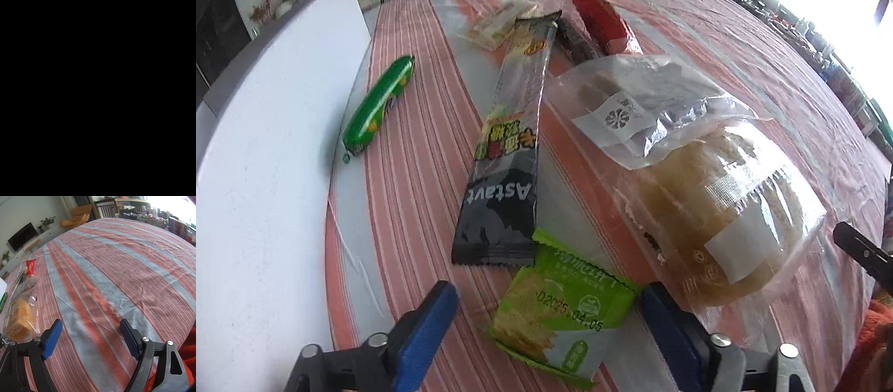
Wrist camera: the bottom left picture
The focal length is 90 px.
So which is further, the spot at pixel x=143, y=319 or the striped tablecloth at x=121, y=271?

The striped tablecloth at x=121, y=271

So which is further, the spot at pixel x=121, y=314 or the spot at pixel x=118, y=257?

The spot at pixel x=118, y=257

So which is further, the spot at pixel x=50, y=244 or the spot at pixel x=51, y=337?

The spot at pixel x=50, y=244

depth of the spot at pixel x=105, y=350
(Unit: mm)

107 millimetres

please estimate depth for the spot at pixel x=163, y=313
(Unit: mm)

113 millimetres

